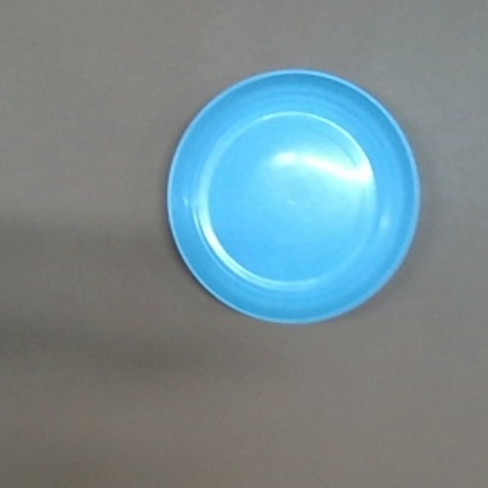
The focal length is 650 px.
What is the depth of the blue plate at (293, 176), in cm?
51.0
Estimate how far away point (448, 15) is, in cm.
49.9
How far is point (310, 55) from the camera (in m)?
0.511
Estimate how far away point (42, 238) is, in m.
0.551
